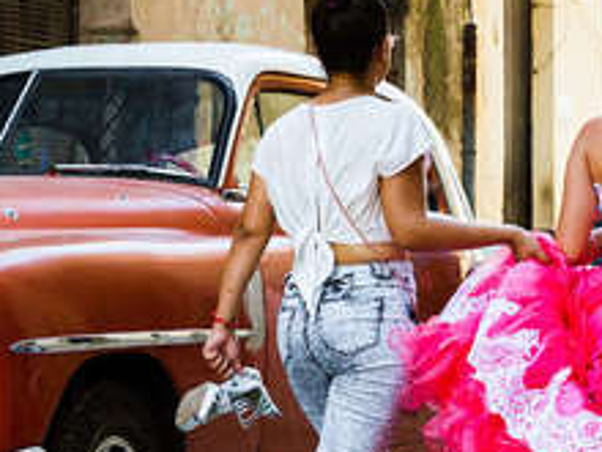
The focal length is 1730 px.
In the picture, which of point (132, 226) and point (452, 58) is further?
point (452, 58)

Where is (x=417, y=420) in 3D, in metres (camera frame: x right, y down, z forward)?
(0.41, 0.69, 6.15)

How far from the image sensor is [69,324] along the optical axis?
14.7ft

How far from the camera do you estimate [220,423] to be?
513 centimetres

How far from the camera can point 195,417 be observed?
162 inches

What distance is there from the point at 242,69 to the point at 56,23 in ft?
18.1

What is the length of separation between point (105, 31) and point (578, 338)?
7612 millimetres

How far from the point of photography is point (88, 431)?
180 inches

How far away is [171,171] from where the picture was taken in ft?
18.2

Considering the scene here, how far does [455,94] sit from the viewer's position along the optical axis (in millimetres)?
15163

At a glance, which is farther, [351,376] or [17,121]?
[17,121]

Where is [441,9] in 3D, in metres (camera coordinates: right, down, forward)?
(1.20, -1.85, 14.95)

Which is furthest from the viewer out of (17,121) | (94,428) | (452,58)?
(452,58)

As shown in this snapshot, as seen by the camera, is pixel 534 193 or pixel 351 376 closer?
pixel 351 376

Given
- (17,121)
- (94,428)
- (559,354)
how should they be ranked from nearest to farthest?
(559,354) < (94,428) < (17,121)

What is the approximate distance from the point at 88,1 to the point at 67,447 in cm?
703

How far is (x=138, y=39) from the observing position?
10.9 metres

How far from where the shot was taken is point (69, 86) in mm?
5769

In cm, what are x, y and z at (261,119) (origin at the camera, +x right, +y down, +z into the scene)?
(-13, -36, 579)

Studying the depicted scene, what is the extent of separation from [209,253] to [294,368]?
1.04 m

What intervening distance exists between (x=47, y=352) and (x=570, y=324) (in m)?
1.33

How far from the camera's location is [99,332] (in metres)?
4.59

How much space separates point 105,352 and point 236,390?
2.03 feet
